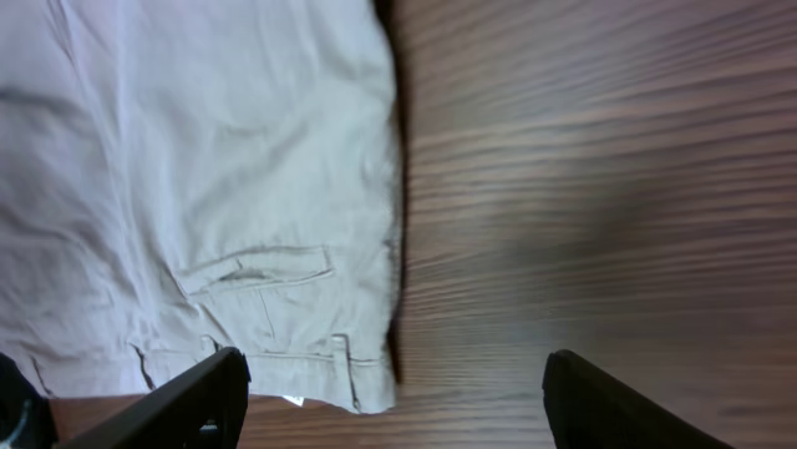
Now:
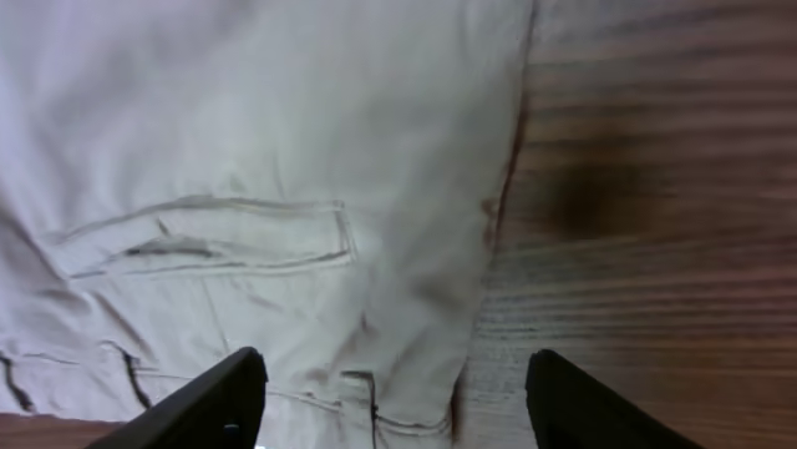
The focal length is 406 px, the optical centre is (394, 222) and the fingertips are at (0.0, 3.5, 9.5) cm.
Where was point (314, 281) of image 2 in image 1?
[315, 286]
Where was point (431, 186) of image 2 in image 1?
[361, 235]
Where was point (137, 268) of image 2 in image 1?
[226, 287]
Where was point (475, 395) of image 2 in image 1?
[408, 349]
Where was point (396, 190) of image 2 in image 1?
[349, 237]
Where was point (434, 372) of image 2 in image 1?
[375, 329]
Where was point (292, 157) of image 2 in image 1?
[303, 223]
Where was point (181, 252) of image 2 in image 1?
[248, 277]
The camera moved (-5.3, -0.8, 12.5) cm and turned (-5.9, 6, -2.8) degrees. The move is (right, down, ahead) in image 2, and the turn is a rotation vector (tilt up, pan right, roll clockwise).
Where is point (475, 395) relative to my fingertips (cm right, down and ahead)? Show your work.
In image 1: (408, 349)
Lens distortion: small
With the camera's turn undone = (408, 349) rotated by (5.9, -6, 2.8) degrees = (361, 304)
Disparity in x = 361 - 475 = -114 px
Pixels from centre = 361 - 394 = -33 px
Depth = (focal length * move right - pixels from centre * move ahead) / disparity = (406 * (-5.3) - (-33) * 12.5) / (-114) = (-2151.8 - (-412.5)) / (-114) = -1739.3 / (-114) = 15.3 cm
Right of the camera = (x - centre x) * depth / focal length = (475 - 394) * 15.3 / 406 = 3.1 cm
Down from the camera = (y - centre y) * depth / focal length = (395 - 222) * 15.3 / 406 = 6.5 cm
Offset = (right, down, depth) - fingertips = (3.1, 6.5, 15.3) - (0.0, 3.5, 9.5) = (3.1, 3.0, 5.8) cm
Would closing now pinch that exact spot? no
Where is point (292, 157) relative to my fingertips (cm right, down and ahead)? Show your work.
In image 1: (303, 223)
Lens distortion: small
With the camera's turn undone = (303, 223) rotated by (5.9, -6, 2.8) degrees = (258, 175)
Disparity in x = 258 - 292 = -34 px
Pixels from centre = 258 - 394 = -136 px
Depth = (focal length * move right - pixels from centre * move ahead) / disparity = (406 * (-5.3) - (-136) * 12.5) / (-34) = (-2151.8 - (-1700)) / (-34) = -451.8 / (-34) = 13.3 cm
Right of the camera = (x - centre x) * depth / focal length = (292 - 394) * 13.3 / 406 = -3.3 cm
Down from the camera = (y - centre y) * depth / focal length = (157 - 222) * 13.3 / 406 = -2.1 cm
Offset = (right, down, depth) - fingertips = (-3.3, -2.1, 13.3) - (0.0, 3.5, 9.5) = (-3.3, -5.6, 3.8) cm
Would closing now pinch that exact spot? no
